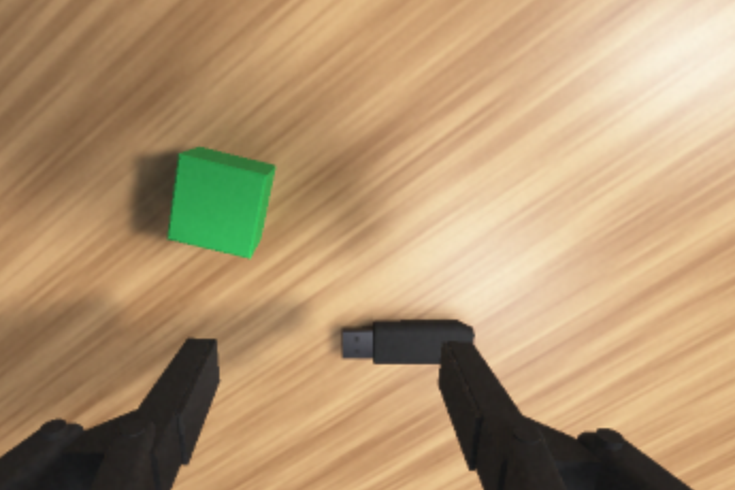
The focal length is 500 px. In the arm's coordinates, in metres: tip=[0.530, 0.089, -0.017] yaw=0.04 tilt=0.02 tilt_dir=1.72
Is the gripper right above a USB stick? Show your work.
USB stick: at (403, 339)
Spot straight below the gripper: (329, 287)
Gap right in the image ≈ 0.028 m
Gap up in the image ≈ -0.017 m
Image right, in the arm's axes = (cos(yaw), sin(yaw)) = (cos(0.04), sin(0.04)) = (0.999, 0.040)
Image up, in the arm's axes = (-sin(yaw), cos(yaw)) = (-0.040, 0.999)
Move = gap right * image right + gap up * image up = 0.028 * (0.999, 0.040) + (-0.017) * (-0.040, 0.999) = (0.029, -0.016) m
Target = tip + move = (0.530, 0.089) + (0.029, -0.016) = (0.559, 0.073) m
Distance to move = sqrt(0.029^2 + (-0.016)^2) = 0.033 m
Lined up (within 0.02 m)? 0.033 >= 0.02, so no
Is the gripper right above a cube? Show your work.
Cube: at (220, 201)
Spot straight below the gripper: (329, 287)
Gap right in the image ≈ -0.034 m
Gap up in the image ≈ 0.037 m
Image right, in the arm's axes = (cos(yaw), sin(yaw)) = (cos(0.04), sin(0.04)) = (0.999, 0.040)
Image up, in the arm's axes = (-sin(yaw), cos(yaw)) = (-0.040, 0.999)
Move = gap right * image right + gap up * image up = -0.034 * (0.999, 0.040) + 0.037 * (-0.040, 0.999) = (-0.035, 0.036) m
Target = tip + move = (0.530, 0.089) + (-0.035, 0.036) = (0.495, 0.125) m
Distance to move = sqrt((-0.035)^2 + 0.036^2) = 0.050 m
Lined up (within 0.02 m)? 0.050 >= 0.02, so no
